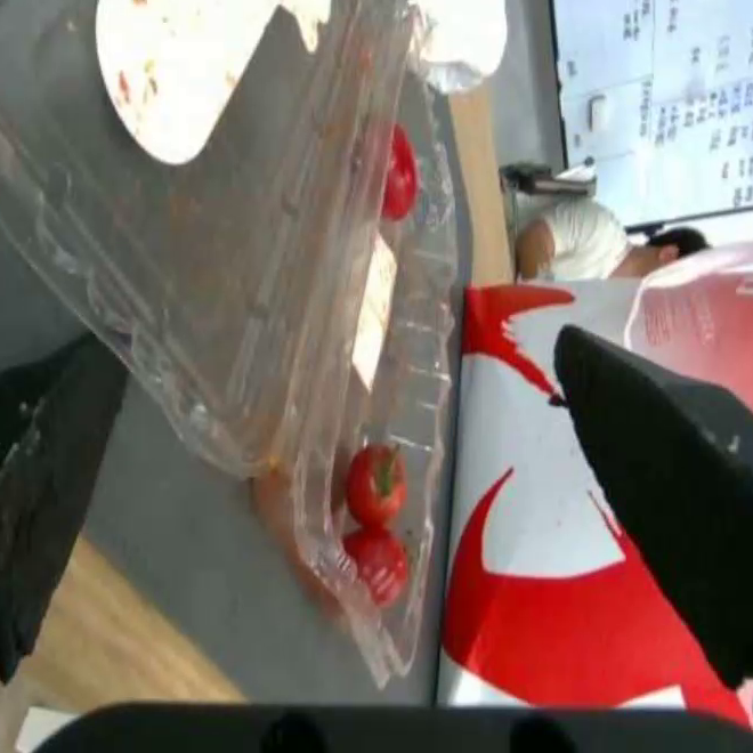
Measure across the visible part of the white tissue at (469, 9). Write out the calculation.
Actual size ≈ 5.0 cm
Endpoints: (414, 14), (504, 7)
Size in the image = √((504 − 414)² + (14 − 7)²) = 90 px
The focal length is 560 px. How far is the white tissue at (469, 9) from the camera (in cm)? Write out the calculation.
Distance from the camera = focal length × actual size / size in the image = 560 × 5.0 / 90 = 31.1 cm
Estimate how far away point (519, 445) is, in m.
0.357
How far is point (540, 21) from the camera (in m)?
3.047
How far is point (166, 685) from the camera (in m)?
0.129
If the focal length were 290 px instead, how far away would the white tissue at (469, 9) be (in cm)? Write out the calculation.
Distance from the camera = focal length × actual size / size in the image = 290 × 5.0 / 90 = 16.1 cm
